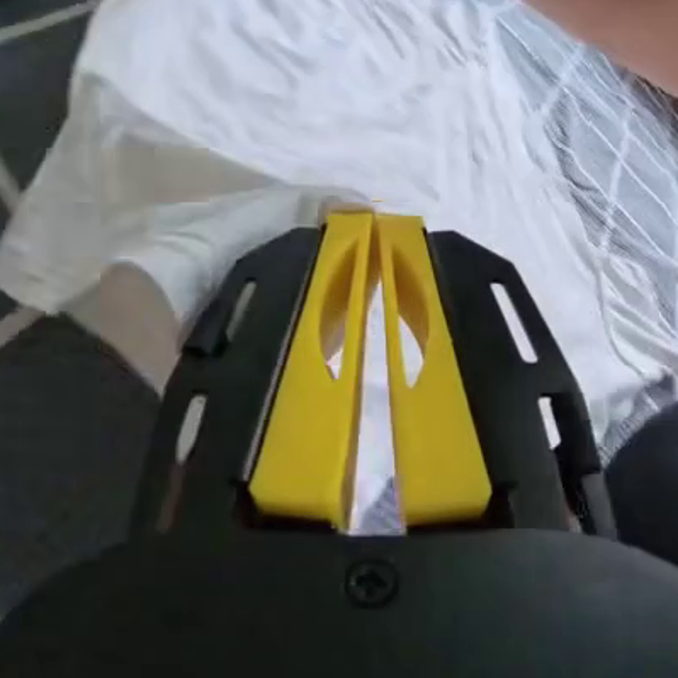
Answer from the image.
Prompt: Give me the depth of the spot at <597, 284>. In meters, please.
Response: 0.570 meters

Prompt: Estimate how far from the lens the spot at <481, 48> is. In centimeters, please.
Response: 65.2 centimeters

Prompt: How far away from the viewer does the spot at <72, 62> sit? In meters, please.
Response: 0.295 meters

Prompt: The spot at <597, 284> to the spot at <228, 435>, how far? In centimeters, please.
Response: 61.4 centimeters

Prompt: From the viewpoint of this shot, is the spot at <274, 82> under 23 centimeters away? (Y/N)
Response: N

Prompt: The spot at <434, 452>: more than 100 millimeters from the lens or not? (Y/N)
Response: N

